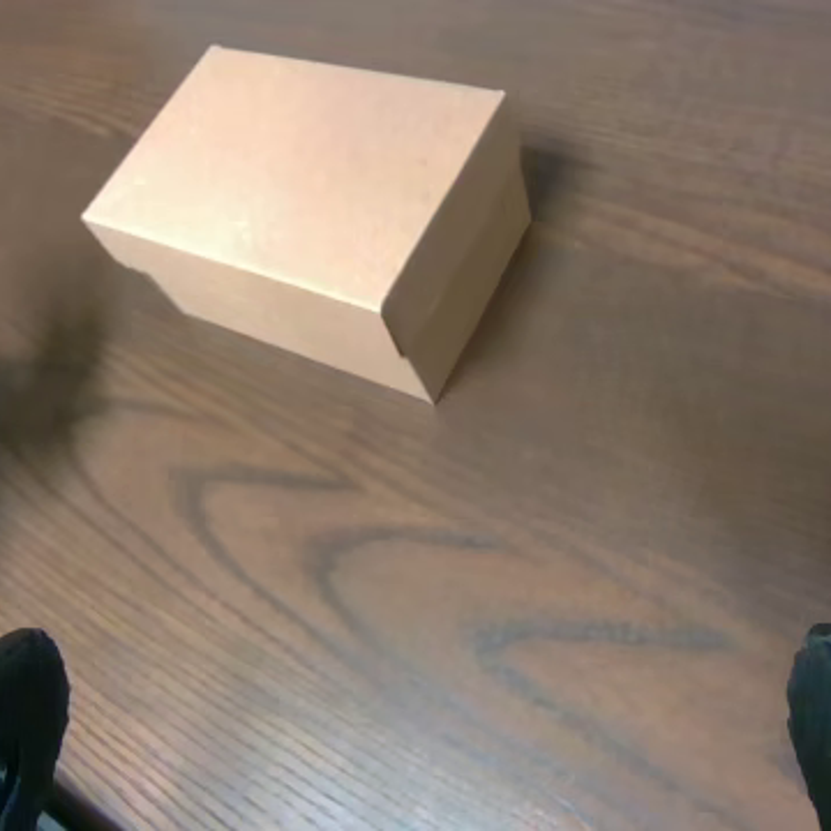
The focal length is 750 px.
Give the sideways, vertical and forward/back distances from the fingertips to the box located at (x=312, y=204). Reply in plain English.
=> The three-part move needed to put the fingertips on the box is 5.4 centimetres to the left, 1.3 centimetres up and 29.7 centimetres forward.
